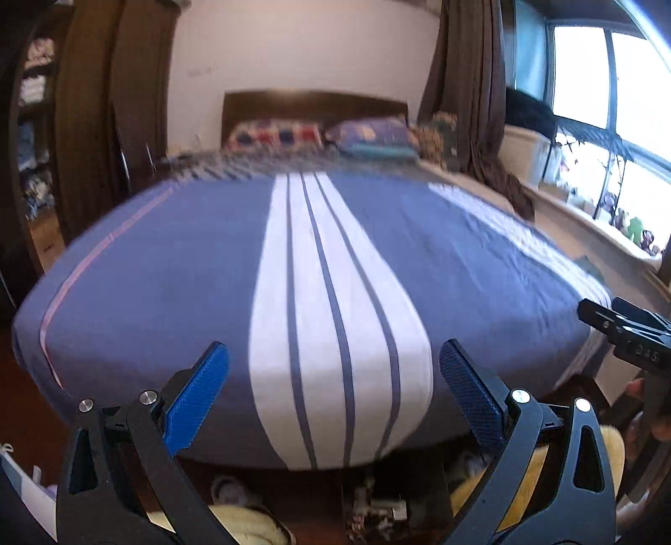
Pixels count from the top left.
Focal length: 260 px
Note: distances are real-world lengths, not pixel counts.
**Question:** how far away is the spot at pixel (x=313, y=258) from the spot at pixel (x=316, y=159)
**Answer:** About 115 centimeters, straight-line.

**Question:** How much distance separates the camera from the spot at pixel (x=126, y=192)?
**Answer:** The spot at pixel (x=126, y=192) sits about 116 centimeters away.

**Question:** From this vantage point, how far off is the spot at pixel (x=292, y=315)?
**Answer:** Looks like 30 centimeters.

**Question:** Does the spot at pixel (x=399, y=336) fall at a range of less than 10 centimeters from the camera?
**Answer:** no

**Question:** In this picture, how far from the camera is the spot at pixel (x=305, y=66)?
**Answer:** Close to 155 centimeters.

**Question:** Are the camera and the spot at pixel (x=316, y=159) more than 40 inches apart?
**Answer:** yes

